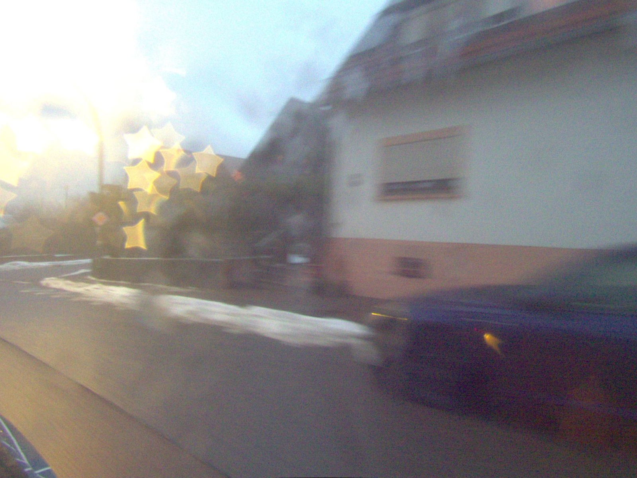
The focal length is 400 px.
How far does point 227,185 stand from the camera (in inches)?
485

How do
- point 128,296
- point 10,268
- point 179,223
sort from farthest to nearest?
point 10,268 > point 179,223 > point 128,296

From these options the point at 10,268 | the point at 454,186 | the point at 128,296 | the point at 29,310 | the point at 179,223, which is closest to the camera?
the point at 454,186

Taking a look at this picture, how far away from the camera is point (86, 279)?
17204 millimetres

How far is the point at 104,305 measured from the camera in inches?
403

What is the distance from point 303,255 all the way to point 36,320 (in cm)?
760

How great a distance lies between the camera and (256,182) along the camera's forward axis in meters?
13.7

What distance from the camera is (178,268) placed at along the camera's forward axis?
41.9 feet

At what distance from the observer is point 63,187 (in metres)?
15.1

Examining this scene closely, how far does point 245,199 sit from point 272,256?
8.82 feet

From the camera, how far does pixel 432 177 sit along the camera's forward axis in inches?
325

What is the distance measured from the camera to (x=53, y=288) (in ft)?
48.4

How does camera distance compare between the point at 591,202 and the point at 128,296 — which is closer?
the point at 591,202

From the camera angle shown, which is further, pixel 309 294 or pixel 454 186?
pixel 309 294

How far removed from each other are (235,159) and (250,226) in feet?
110

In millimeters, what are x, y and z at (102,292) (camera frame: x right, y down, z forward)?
(-6629, 1602, 12318)

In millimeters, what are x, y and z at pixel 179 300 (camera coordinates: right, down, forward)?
(-3251, 1409, 9366)

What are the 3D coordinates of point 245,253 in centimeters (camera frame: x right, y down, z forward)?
(-245, 47, 1343)

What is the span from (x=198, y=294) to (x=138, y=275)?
14.7 feet

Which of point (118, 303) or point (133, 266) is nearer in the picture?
point (118, 303)

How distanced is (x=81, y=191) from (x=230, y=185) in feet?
22.3

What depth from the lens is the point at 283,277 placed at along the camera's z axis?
1098 cm

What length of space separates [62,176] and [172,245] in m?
5.06
